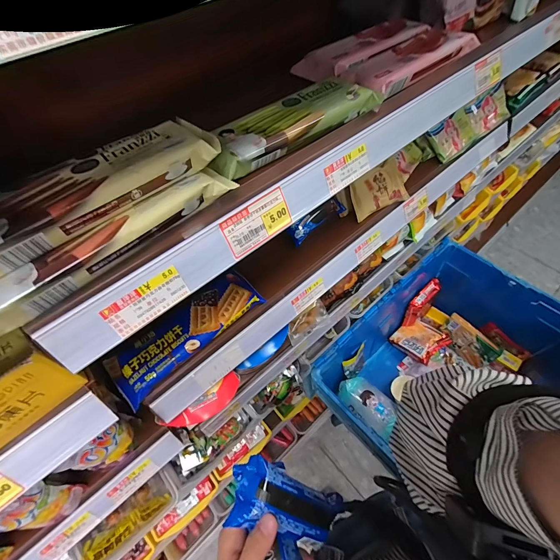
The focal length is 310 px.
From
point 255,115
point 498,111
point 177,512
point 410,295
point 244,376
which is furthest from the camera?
point 410,295

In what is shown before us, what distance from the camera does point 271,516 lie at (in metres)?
0.27

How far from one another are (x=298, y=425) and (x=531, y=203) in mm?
1933

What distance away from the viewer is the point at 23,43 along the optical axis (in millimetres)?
117

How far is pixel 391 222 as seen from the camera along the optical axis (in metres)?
0.54

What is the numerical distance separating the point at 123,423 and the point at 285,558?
0.25m

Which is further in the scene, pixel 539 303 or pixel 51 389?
pixel 539 303

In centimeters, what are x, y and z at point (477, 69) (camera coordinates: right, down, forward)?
(26.3, -28.0, 40.8)

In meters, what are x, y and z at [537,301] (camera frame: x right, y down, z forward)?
(0.658, 0.054, 0.783)

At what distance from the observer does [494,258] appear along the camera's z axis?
1696 mm

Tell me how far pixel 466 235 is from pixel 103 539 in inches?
52.63

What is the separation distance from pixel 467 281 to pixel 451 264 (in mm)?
67

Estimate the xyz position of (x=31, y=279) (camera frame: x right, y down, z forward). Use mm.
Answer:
(-159, 0, 196)

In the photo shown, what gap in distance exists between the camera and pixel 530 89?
666 millimetres

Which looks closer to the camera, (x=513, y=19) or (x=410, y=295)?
(x=513, y=19)

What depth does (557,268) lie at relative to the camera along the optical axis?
5.308 ft

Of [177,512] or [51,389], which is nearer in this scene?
[51,389]

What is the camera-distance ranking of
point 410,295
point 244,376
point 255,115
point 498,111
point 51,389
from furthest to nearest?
point 410,295 > point 498,111 > point 244,376 > point 255,115 > point 51,389

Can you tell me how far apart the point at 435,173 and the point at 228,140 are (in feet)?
1.56

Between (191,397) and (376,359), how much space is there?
75.5cm

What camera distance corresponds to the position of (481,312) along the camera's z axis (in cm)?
93.4

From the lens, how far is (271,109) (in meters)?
0.31

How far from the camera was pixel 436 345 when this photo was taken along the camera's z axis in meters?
0.93
